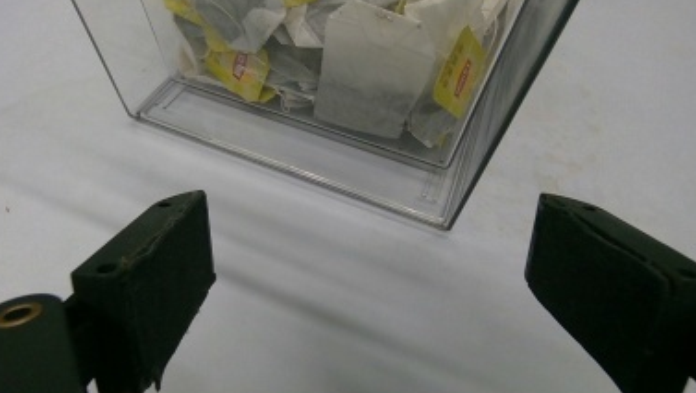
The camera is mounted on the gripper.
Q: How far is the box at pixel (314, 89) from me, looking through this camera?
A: 0.168 m
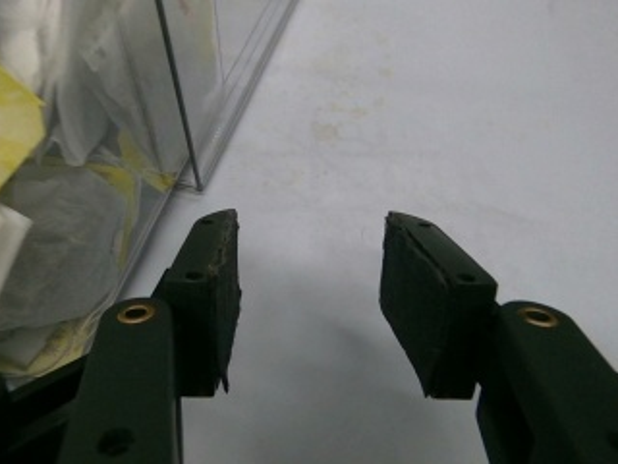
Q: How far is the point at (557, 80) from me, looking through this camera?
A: 0.197 m
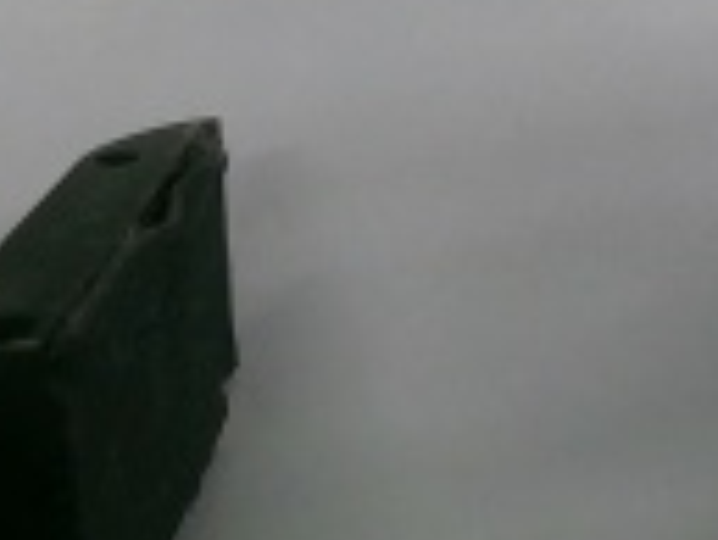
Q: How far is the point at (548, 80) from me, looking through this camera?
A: 0.175 m
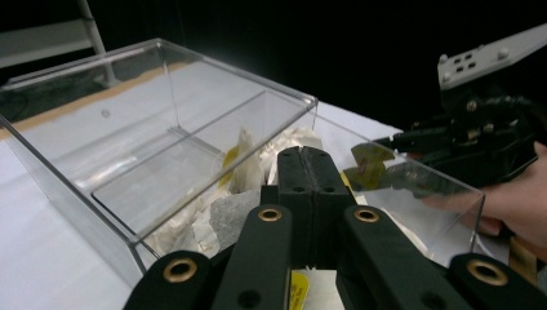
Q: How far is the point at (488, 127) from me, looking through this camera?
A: 0.234 m
